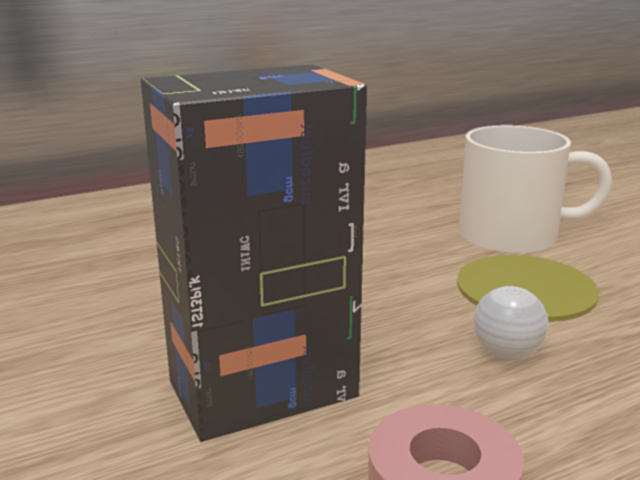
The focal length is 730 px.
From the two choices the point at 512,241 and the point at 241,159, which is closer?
the point at 241,159

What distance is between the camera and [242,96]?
12.10 inches

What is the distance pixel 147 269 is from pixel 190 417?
195mm

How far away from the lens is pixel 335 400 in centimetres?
39.1

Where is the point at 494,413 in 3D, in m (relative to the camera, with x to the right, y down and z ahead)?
(0.092, 0.091, 0.385)

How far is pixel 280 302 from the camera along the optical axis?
353 millimetres

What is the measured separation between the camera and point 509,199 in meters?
0.558

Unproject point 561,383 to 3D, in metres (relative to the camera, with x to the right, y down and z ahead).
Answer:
(0.135, 0.080, 0.410)

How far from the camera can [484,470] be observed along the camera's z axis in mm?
317

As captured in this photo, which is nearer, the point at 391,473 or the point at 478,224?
the point at 391,473

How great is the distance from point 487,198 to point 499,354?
0.585 feet

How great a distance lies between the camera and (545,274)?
528 mm

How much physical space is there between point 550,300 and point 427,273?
0.298 ft

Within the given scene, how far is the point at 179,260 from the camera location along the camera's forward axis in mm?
334

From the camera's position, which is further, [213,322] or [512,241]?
[512,241]

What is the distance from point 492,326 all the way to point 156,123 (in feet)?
0.708

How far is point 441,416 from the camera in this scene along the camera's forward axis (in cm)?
35.2
